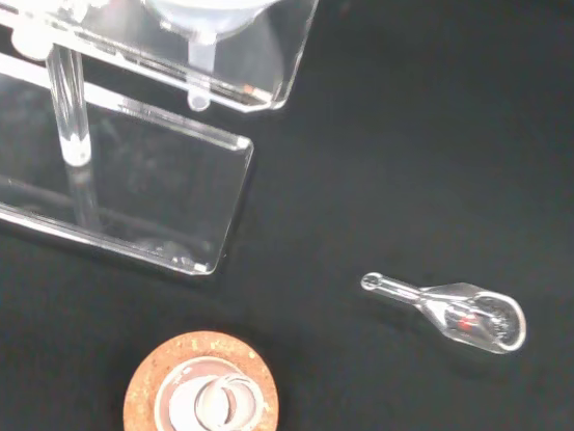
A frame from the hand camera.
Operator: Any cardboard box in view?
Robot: No
